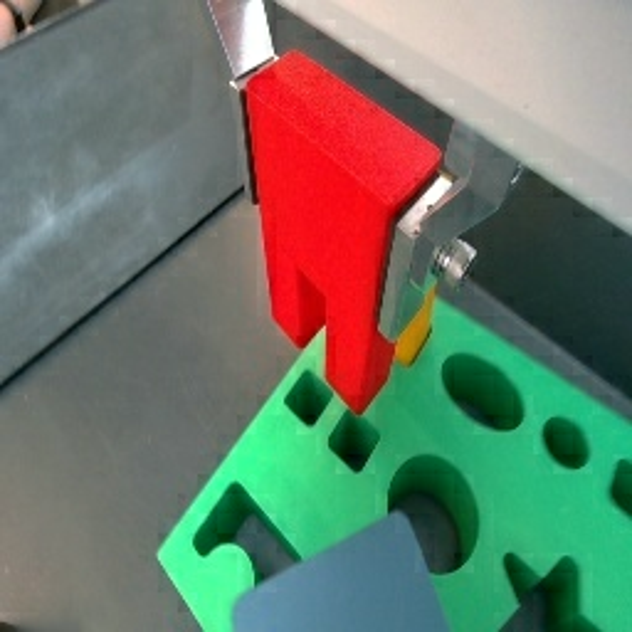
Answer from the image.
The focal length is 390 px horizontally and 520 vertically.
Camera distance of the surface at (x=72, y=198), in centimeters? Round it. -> 40 cm
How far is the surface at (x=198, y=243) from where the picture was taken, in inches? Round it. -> 17 in
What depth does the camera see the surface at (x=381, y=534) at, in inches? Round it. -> 5 in
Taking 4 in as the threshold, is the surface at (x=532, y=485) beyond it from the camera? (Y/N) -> Y
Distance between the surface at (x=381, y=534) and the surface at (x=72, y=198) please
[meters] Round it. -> 0.41 m
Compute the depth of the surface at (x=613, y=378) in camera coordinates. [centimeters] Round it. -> 30 cm
